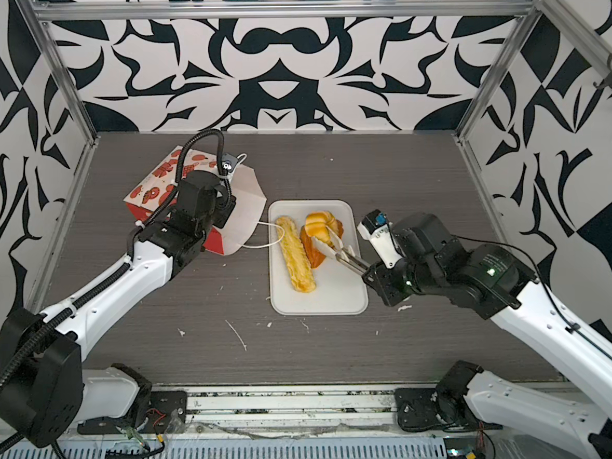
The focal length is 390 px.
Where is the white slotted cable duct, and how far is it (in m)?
(80, 453), 0.713 m
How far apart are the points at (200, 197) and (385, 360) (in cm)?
53.9
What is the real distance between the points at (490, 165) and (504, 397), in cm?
73.5
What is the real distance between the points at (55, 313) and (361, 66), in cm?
95.1
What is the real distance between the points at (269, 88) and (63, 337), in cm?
87.4
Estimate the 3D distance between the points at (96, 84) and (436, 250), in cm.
99.5
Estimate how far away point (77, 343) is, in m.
0.42
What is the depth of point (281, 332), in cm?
85.4
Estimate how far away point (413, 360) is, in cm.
82.3
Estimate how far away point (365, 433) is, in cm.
73.3
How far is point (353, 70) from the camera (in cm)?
111.2
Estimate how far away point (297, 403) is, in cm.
76.4
